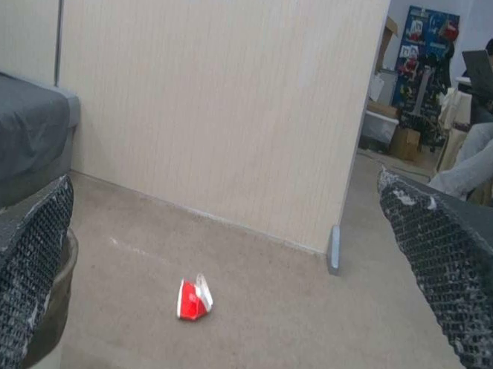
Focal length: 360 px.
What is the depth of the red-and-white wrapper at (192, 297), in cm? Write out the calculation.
Actual size ≈ 10.1 cm
Endpoints: (178, 297), (211, 297)
Apparent size = 211 − 178 = 33 px
Depth = focal length × actual size ÷ apparent size = 360 × 10.1 ÷ 33 = 110.2 cm
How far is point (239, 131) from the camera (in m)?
1.50
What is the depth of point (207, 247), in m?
1.39
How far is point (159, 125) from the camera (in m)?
1.58
